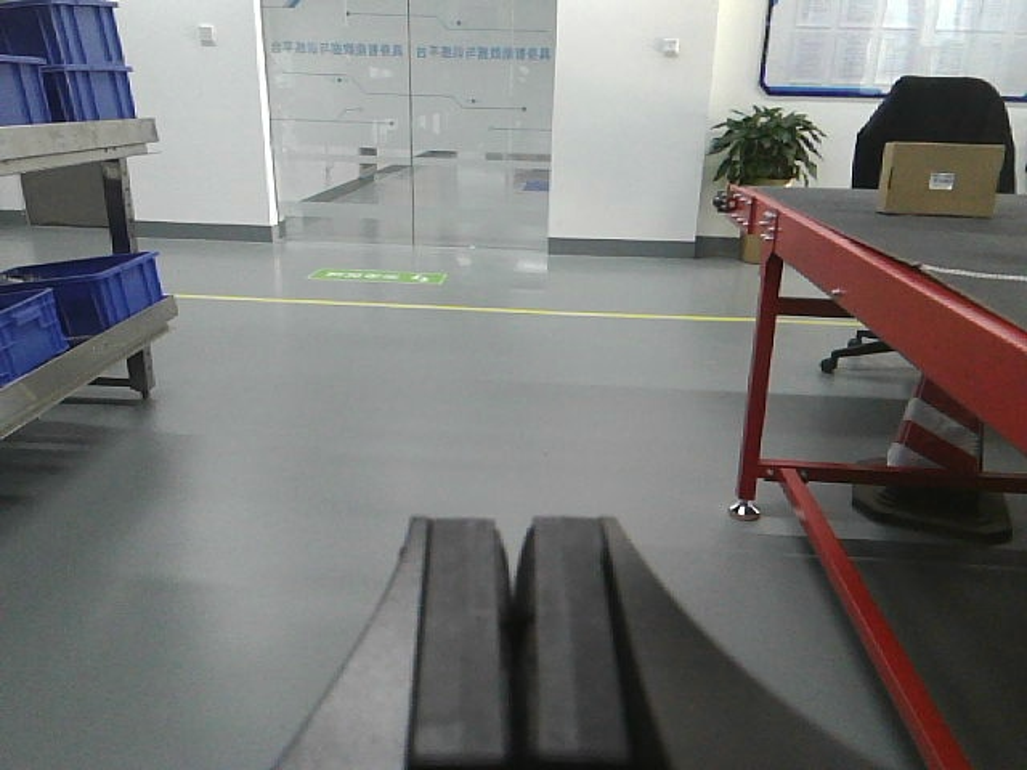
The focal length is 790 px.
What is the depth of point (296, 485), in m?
2.090
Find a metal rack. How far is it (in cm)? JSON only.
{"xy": [105, 143], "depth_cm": 205.5}
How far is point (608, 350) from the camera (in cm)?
321.2
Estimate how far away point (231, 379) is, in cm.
283.6
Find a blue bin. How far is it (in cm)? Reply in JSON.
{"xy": [29, 328], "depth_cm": 186.5}
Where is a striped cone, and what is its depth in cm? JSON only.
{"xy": [939, 433], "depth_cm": 187.7}
